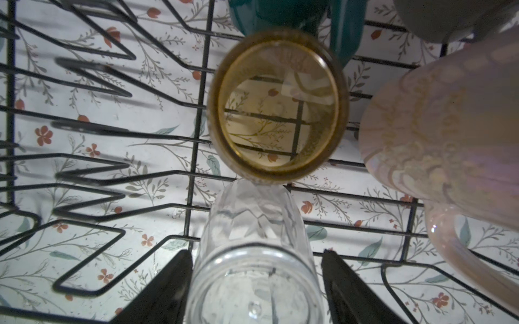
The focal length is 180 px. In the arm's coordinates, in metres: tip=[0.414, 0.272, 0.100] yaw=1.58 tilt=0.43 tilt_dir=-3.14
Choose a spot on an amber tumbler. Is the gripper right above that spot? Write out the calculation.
Amber tumbler: at (278, 106)
Going straight down, the gripper lands at: (258, 211)
Offset right in the picture ≈ 0.017 m
Offset up in the picture ≈ 0.094 m
Picture right, in the arm's axes = (cos(yaw), sin(yaw)) = (cos(1.58), sin(1.58)) = (-0.009, 1.000)
Picture up, in the arm's axes = (-sin(yaw), cos(yaw)) = (-1.000, -0.009)
Move = offset right * picture right + offset up * picture up = 0.017 * (-0.009, 1.000) + 0.094 * (-1.000, -0.009) = (-0.094, 0.016) m
New position = tip + move = (0.414, 0.272) + (-0.094, 0.016) = (0.320, 0.288) m
Distance to move = sqrt((-0.094)^2 + 0.016^2) = 0.095 m
Lined up (within 0.02 m)? 0.095 >= 0.02, so no
